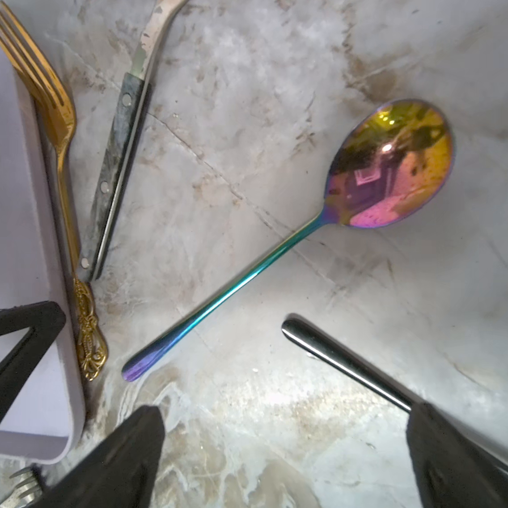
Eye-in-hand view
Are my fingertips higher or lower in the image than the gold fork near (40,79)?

Lower.

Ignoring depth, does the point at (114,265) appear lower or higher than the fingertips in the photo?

Higher.

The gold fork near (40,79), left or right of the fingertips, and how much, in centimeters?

15.1 centimeters to the left.

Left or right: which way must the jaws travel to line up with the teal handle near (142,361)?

Left.

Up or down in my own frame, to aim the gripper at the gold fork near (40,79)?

Up.

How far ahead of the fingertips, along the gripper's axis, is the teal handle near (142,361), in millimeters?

Approx. 68 millimeters.

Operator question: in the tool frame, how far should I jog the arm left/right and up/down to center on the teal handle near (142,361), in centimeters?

8.6 centimeters to the left / 4.7 centimeters down.

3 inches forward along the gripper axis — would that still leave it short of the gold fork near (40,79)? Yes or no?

Yes.

